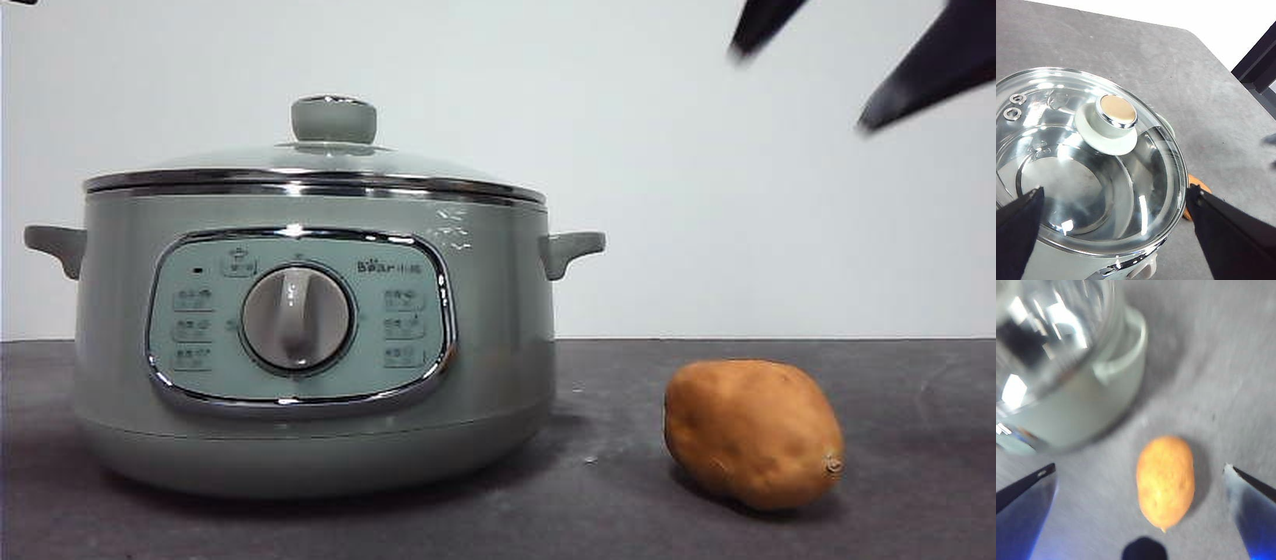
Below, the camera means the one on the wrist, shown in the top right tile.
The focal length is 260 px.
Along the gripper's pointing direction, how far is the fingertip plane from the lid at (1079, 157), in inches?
9.3 inches
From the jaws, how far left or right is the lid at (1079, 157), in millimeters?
left 52 millimeters
